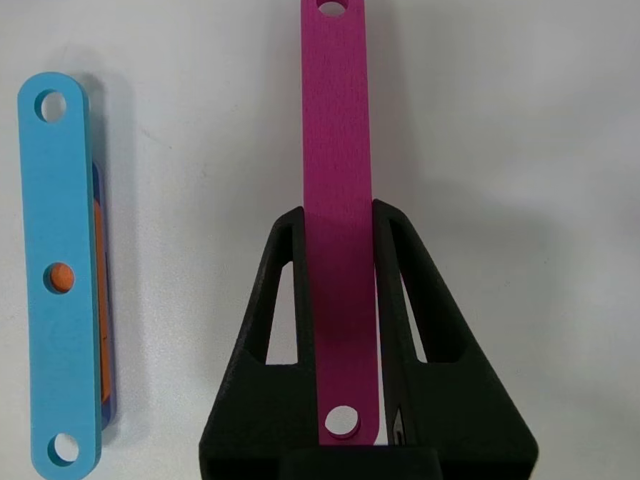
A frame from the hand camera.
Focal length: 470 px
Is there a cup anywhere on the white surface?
No, there is no cup in view.
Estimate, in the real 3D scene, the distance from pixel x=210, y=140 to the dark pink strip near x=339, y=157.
Approx. 4.3 cm.
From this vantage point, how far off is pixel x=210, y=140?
Approx. 14.2 cm.
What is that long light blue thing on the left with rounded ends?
It is a flat strip with three round holes in it.
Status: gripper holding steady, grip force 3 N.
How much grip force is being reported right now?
3 N
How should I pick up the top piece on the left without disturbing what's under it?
Grip it by its long edges and lift straight up.
